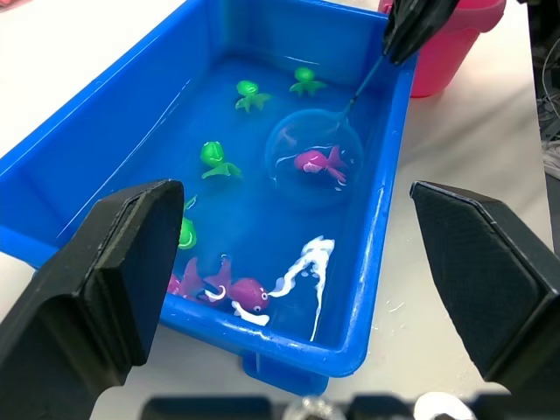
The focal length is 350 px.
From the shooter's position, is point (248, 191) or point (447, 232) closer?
point (447, 232)

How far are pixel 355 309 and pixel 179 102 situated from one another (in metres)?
0.230

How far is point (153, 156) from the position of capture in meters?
0.273

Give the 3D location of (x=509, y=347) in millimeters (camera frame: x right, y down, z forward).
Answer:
(42, 26, 62)

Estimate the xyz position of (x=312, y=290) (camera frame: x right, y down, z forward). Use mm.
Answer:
(21, 52, 216)

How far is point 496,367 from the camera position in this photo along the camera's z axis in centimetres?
6.6

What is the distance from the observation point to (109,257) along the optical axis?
0.191ft

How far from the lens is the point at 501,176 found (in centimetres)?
32.2

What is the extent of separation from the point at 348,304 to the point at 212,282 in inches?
3.71

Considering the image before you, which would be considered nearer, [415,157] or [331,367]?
[331,367]

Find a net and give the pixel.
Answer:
(308, 158)

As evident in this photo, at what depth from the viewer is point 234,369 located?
19.7cm

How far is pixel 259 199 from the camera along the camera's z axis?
0.845 feet

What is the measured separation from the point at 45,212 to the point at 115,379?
176 millimetres

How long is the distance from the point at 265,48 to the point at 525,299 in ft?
1.105

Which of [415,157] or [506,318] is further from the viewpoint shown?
[415,157]

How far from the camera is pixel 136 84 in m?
0.243

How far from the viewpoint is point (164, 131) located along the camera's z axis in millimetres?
282
